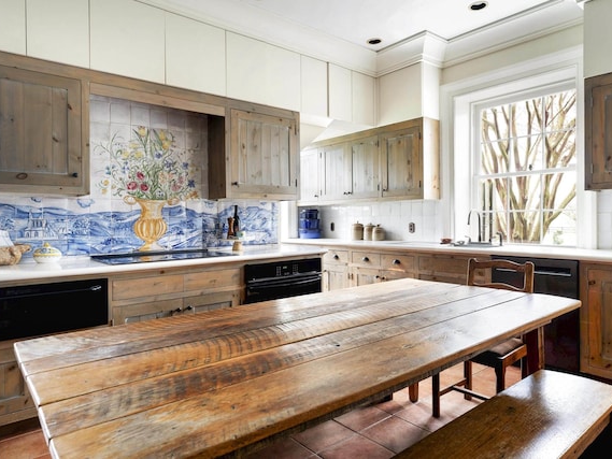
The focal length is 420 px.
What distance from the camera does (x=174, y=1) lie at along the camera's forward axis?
3061mm

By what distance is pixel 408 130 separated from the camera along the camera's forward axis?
4.20m

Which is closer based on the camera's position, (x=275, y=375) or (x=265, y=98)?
(x=275, y=375)

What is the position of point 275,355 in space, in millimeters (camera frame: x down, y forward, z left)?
(371, 1228, 88)

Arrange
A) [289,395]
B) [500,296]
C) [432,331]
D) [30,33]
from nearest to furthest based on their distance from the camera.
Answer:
[289,395], [432,331], [500,296], [30,33]

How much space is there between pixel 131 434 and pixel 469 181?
410 cm

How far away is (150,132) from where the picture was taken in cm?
339

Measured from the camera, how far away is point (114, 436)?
0.79 m

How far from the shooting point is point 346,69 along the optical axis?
13.9 feet

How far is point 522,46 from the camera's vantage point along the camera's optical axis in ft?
11.9

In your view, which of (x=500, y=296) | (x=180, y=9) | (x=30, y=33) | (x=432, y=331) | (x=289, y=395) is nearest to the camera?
(x=289, y=395)

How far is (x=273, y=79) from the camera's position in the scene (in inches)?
145

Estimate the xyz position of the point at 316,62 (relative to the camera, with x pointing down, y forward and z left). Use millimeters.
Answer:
(-1591, 3963, -105)

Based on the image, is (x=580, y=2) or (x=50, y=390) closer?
(x=50, y=390)

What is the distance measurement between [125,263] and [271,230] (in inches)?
66.8

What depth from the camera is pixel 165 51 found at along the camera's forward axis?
3.07 meters

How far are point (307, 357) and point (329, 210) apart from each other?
4458mm

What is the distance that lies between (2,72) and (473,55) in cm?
377

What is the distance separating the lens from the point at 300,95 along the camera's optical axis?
387 centimetres

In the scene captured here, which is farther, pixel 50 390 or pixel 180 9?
pixel 180 9

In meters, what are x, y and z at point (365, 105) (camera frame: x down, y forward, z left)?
(-1.32, 4.41, -0.63)

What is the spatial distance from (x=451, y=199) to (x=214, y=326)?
10.7 feet

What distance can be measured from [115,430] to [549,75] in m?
4.05
